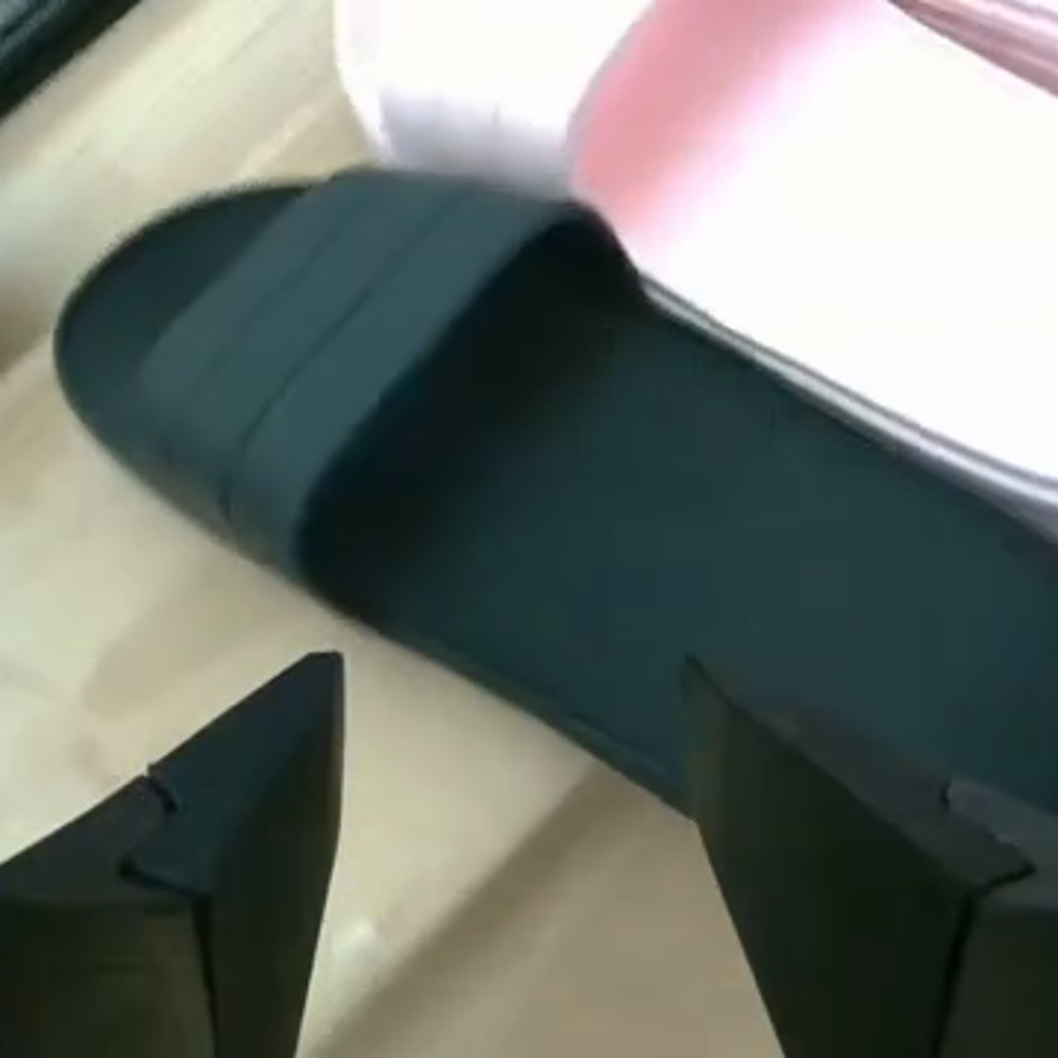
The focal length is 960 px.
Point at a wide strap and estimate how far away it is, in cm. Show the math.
Location: (324, 318)
Opposite edges: (178, 497), (495, 191)
Apparent span = √((495 − 178)² + (497 − 191)²) = 441 px
Real span ≈ 8.3 cm
Distance = focal length × real span / apparent span = 960 × 8.3 / 441 = 18.1 cm
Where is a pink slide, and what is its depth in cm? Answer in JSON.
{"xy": [1044, 295], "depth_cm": 16.8}
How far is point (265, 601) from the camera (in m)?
0.262
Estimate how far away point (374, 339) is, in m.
0.166
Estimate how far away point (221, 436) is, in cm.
17.1
